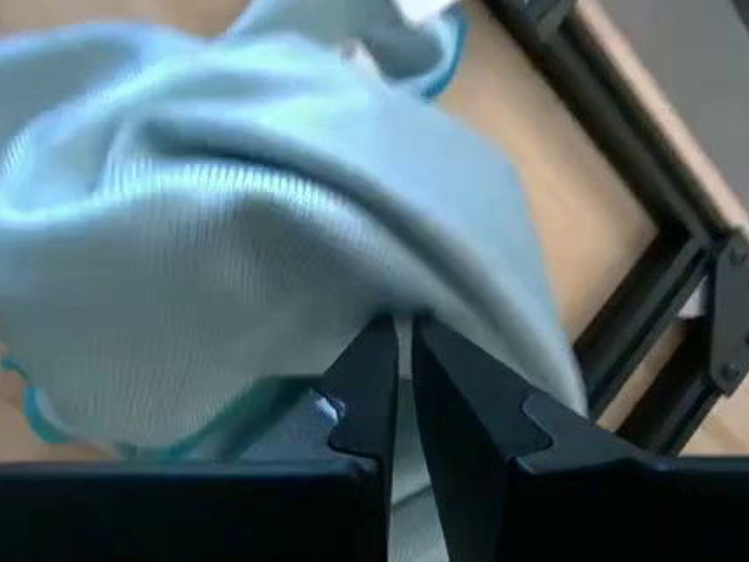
Question: Estimate the sideways and vertical offset of the blue towel at (332, 238) from the gripper's line of sight.
Answer: Left: 0.015 meters, up: 0.023 meters

